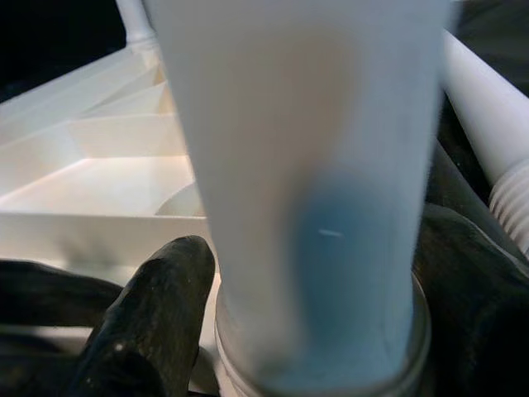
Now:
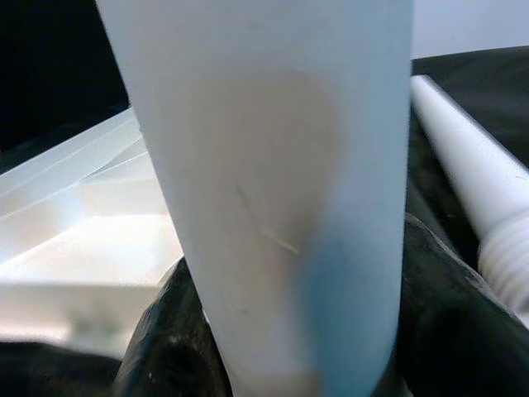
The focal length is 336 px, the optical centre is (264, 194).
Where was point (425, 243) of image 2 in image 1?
on the gripper
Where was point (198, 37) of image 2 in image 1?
out of view
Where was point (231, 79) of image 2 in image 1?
out of view
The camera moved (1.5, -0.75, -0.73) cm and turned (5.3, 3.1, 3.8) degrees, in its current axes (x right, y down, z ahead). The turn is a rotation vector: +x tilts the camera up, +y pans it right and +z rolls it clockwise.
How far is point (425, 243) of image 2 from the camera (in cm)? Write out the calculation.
Same point in image 1: it moves with the camera, so can't triangulate
Depth by eye: about 6.5 cm
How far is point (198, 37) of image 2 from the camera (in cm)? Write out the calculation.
Same point in image 1: out of view, so can't triangulate
Depth by eye: about 5.0 cm
